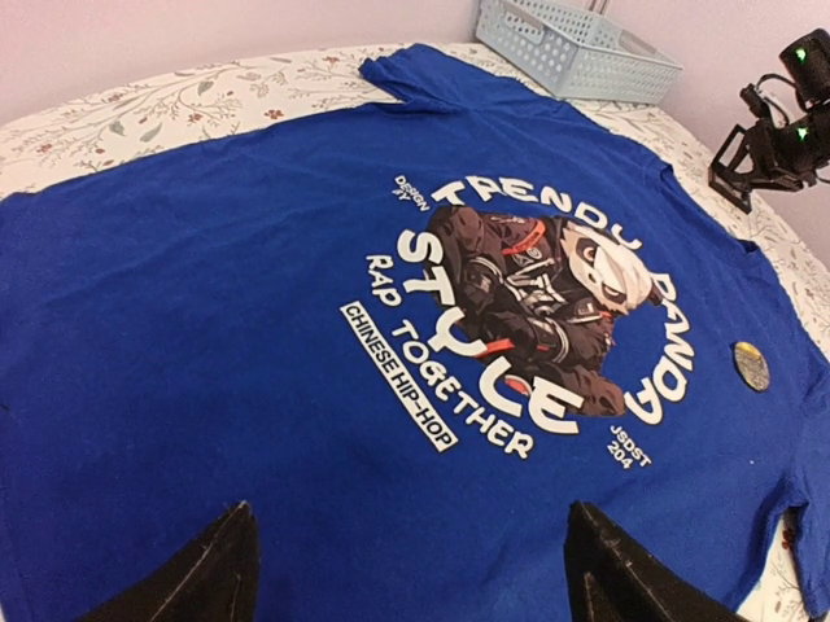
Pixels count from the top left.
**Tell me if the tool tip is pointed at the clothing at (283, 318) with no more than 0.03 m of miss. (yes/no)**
No.

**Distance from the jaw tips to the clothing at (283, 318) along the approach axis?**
Around 0.138 m.

